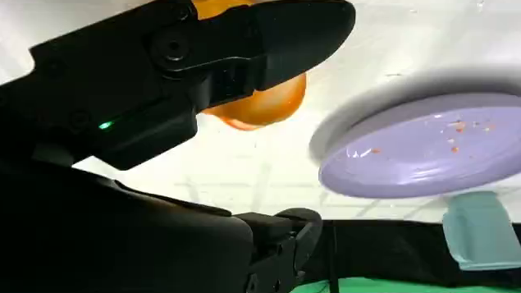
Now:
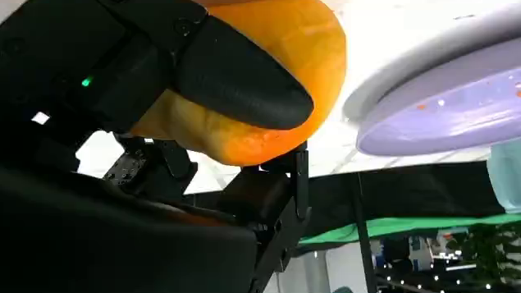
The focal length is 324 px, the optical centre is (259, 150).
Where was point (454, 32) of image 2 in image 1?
[387, 86]
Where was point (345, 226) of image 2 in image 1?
[317, 282]
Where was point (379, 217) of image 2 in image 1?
[352, 276]
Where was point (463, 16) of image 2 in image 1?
[391, 74]
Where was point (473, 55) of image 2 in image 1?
[402, 105]
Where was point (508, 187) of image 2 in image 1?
[459, 242]
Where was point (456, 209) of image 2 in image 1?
[427, 276]
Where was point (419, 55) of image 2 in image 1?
[364, 102]
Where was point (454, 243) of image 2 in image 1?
out of view
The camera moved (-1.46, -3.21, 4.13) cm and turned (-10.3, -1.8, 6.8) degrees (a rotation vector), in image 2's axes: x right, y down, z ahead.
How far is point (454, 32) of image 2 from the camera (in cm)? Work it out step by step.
Same point in image 1: (387, 86)
Lens distortion: small
With the camera's turn undone = (387, 86) rotated by (10.3, 1.8, -6.8) degrees = (394, 4)
Disparity in x = 394 - 454 = -60 px
Pixels from centre = 394 - 259 = 135 px
Depth = (focal length · move right - pixels from centre · move ahead) / disparity = (324 · (-1.46) - 135 · 4.13) / (-60) = (-473.04 - 557.55) / (-60) = -1030.59 / (-60) = 17.2 cm
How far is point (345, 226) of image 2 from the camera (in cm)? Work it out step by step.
Same point in image 1: (317, 282)
Lens distortion: small
With the camera's turn undone = (317, 282) rotated by (10.3, 1.8, -6.8) degrees = (335, 211)
Disparity in y = 211 - 226 = -15 px
Pixels from centre = 211 - 150 = 61 px
Depth = (focal length · move down - pixels from centre · move ahead) / disparity = (324 · (-3.21) - 61 · 4.13) / (-15) = (-1040.04 - 251.93) / (-15) = -1291.97 / (-15) = 86.1 cm
